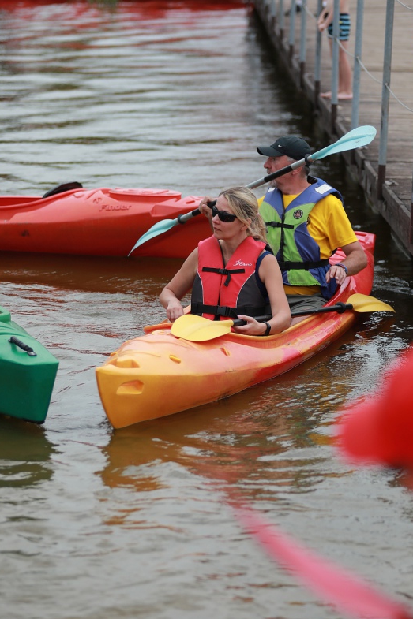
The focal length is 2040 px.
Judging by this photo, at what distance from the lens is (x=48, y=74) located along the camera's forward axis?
79.0 feet

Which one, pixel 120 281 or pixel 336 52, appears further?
pixel 336 52

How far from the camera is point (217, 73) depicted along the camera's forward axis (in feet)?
79.8

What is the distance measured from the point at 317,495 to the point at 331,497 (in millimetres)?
54

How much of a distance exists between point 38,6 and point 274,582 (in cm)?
3032

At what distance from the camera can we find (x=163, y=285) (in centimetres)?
1168

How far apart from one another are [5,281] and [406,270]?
7.82 ft

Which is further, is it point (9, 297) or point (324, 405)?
point (9, 297)

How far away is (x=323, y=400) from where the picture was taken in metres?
8.48

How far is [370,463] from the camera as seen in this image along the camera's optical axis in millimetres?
7218

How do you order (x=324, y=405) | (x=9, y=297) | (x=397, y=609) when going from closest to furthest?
(x=397, y=609), (x=324, y=405), (x=9, y=297)

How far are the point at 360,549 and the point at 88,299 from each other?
5.20 metres

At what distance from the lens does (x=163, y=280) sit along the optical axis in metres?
11.8

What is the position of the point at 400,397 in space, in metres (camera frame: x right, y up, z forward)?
(0.62, -0.28, 6.48)

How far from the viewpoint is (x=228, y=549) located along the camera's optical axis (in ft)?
20.3

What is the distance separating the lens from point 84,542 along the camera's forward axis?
20.5 ft

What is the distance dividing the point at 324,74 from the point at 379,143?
19.9 ft

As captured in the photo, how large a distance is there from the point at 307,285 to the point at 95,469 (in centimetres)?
278

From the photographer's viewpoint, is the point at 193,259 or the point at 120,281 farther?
the point at 120,281

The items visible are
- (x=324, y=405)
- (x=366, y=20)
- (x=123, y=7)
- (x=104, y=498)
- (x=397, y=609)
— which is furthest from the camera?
(x=123, y=7)

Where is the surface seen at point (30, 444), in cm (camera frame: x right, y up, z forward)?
(-65, -50, 757)

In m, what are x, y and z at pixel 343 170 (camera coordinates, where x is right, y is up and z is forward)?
(1.13, 1.15, 16.78)

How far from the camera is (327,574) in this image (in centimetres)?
590
